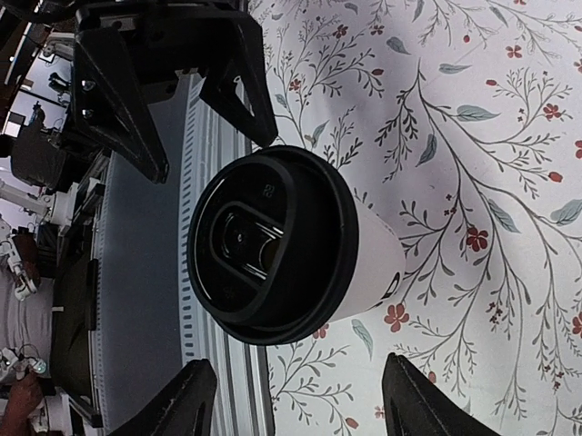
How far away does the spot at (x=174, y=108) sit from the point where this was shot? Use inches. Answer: Somewhere near 19.4 inches.
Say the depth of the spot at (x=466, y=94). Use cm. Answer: Looks like 19.1 centimeters.
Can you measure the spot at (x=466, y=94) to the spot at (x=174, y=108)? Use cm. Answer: Close to 46.1 centimeters.
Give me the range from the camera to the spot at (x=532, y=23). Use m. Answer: Depth: 0.159 meters.
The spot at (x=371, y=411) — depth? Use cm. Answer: The depth is 18.3 centimeters.
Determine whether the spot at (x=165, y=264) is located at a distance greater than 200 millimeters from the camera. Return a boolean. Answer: true
